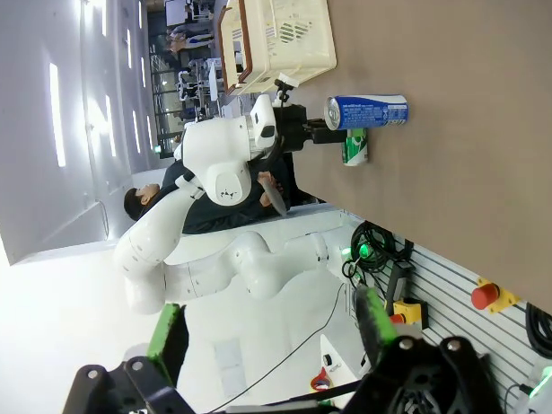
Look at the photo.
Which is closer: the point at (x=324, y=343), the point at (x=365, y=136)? The point at (x=365, y=136)
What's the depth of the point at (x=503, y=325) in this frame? 46.4 cm
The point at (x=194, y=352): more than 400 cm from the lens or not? No
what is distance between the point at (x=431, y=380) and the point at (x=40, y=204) 306.5 cm
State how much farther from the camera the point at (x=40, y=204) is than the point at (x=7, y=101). 46.9 cm
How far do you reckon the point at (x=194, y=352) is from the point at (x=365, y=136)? 175.8 cm
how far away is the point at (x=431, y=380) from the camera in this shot 8.6 cm
